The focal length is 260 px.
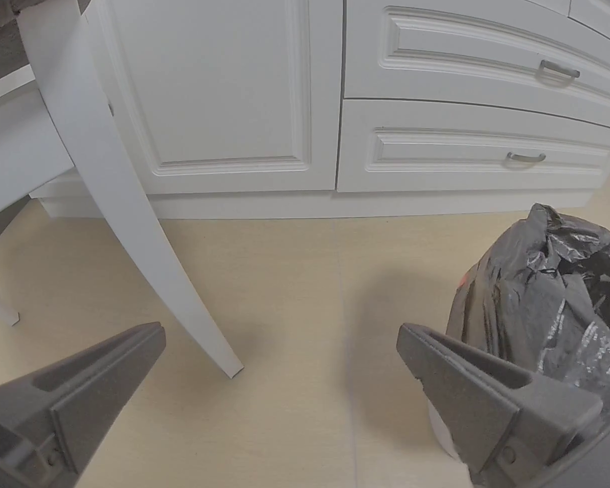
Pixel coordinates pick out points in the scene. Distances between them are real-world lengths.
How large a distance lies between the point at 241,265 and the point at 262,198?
0.449 ft

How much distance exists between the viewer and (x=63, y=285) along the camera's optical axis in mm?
418

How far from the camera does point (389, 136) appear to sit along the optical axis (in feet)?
1.316

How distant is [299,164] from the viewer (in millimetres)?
440

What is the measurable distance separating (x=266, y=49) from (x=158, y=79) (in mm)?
176

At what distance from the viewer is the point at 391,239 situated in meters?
0.515

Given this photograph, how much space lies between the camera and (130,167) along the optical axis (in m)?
0.108

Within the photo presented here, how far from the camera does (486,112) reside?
1.179 ft

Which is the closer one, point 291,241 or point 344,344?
point 344,344

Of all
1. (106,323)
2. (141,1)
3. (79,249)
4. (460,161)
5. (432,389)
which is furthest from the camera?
(79,249)

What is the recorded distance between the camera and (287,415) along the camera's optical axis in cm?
32.1

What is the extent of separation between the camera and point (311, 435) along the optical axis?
30.5 cm

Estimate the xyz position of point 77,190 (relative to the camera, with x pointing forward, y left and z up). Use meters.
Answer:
(0.460, 0.524, 0.105)

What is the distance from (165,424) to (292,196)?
436 millimetres

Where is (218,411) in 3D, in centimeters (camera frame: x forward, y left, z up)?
(31.8, 11.1, -23.3)

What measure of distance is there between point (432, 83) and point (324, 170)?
0.757ft

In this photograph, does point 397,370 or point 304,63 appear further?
point 397,370

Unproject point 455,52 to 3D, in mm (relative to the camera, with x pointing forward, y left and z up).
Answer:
(286, -229, 267)

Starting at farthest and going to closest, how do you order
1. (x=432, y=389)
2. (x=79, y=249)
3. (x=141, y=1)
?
(x=79, y=249) → (x=141, y=1) → (x=432, y=389)

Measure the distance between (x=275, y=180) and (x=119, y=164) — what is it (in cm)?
37.0

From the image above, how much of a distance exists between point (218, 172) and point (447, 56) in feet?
1.402

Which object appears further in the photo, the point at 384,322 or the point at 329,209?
the point at 329,209

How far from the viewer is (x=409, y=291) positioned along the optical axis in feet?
1.451
